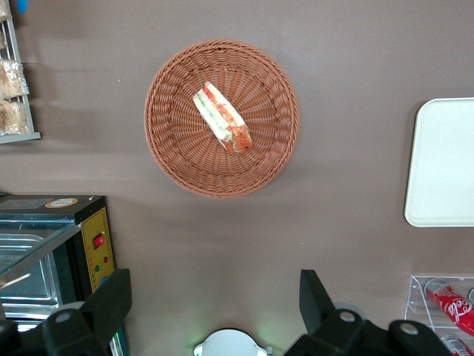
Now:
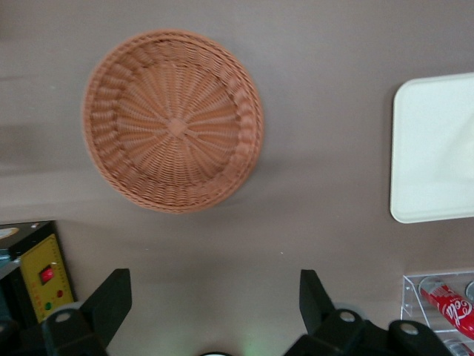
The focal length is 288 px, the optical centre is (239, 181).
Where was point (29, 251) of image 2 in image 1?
[88, 218]
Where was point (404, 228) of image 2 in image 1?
[416, 232]
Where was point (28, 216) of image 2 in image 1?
[84, 190]
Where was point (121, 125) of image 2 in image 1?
[174, 118]
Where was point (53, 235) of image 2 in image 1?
[104, 208]
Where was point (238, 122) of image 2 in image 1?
[276, 124]
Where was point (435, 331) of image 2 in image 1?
[436, 328]
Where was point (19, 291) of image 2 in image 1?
[79, 251]
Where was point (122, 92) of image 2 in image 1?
[178, 89]
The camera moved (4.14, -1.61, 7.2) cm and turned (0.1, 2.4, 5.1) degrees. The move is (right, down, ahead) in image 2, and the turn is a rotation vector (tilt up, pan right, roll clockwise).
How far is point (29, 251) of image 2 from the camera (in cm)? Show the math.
In image 1: (88, 218)
Lens distortion: small
Without the rotation = (88, 218) rotated by (-0.1, -2.4, -5.1) degrees = (76, 234)
Shift in x = 76 - 29 = 47 px
Pixels from centre = 76 - 239 = -163 px
Depth = (focal length * move right - pixels from centre * move ahead) / shift = (288 * 4.14 - (-163) * 7.2) / 47 = (1192.32 - (-1173.6)) / 47 = 2365.92 / 47 = 50.3 cm
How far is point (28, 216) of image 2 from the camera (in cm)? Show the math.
In image 1: (84, 190)
Lens distortion: small
Without the rotation = (84, 190) rotated by (-0.1, -2.4, -5.1) degrees = (70, 205)
Shift in x = 70 - 28 = 42 px
Pixels from centre = 70 - 239 = -169 px
Depth = (focal length * move right - pixels from centre * move ahead) / shift = (288 * 4.14 - (-169) * 7.2) / 42 = (1192.32 - (-1216.8)) / 42 = 2409.12 / 42 = 57.4 cm
